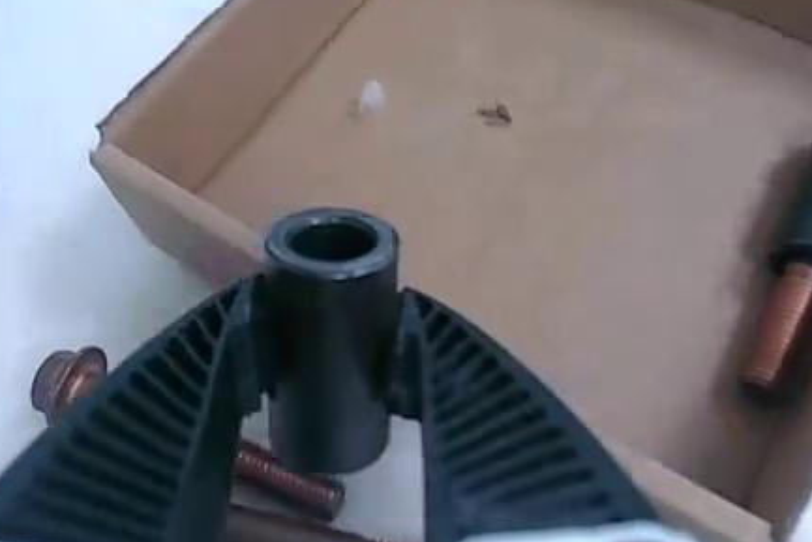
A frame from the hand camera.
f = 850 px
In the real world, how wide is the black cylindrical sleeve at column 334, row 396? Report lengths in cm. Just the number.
1.9
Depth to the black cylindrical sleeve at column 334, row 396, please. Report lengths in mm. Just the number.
123
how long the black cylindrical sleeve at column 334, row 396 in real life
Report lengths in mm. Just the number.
40
